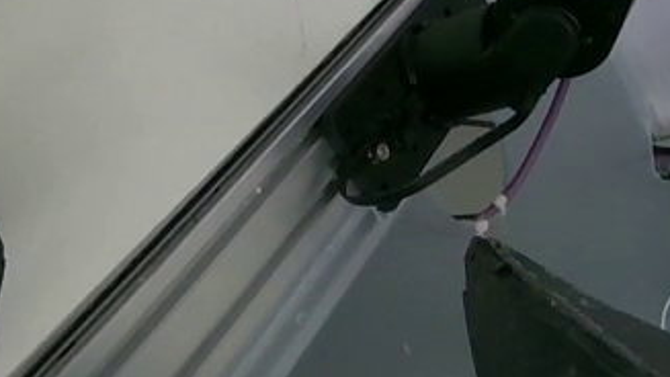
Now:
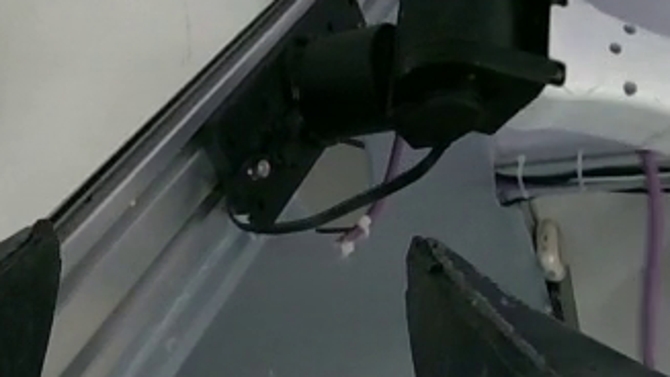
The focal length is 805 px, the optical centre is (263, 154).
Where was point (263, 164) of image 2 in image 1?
[382, 148]
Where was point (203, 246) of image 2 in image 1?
[329, 227]
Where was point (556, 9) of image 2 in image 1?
moved
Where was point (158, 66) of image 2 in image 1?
[275, 64]
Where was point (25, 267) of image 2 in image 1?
on the gripper
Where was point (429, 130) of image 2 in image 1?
moved
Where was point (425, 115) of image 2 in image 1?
moved
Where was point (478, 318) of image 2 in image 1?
on the gripper
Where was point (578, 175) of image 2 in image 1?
out of view
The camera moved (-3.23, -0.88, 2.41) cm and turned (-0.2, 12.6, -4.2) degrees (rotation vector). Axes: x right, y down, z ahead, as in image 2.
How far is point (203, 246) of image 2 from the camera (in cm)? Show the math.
Match in image 1: (329, 227)
Lens distortion: small
Corrected for the turn = (329, 227) rotated by (0.2, -12.6, 4.2) degrees = (146, 223)
Parallax in x = 146 − 203 = -57 px
Pixels from centre = 146 − 263 = -117 px
Depth = (focal length × move right − pixels from centre × move ahead) ÷ parallax = (805 × (-3.23) − (-117) × 2.41) ÷ (-57) = (-2600.15 − (-281.97)) ÷ (-57) = -2318.18 ÷ (-57) = 40.7 cm
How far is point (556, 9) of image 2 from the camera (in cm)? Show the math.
Match in image 1: it moved, so can't triangulate
Depth by eye ≈ 39.6 cm
